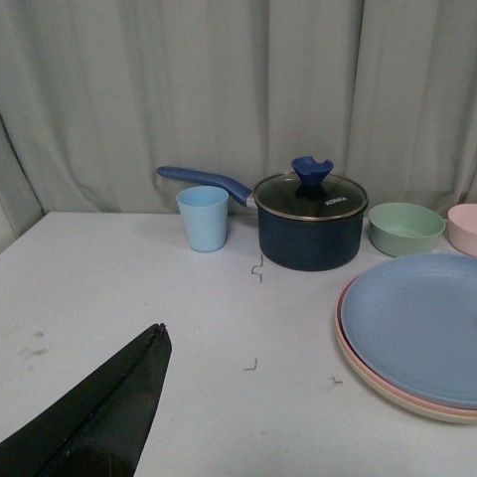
From the fingertips, how far forward (along the gripper axis) is the blue plate at [422, 315]? A rough figure will do. 12 inches
Is the blue plate at [422, 315] left or right of the robot hand? right
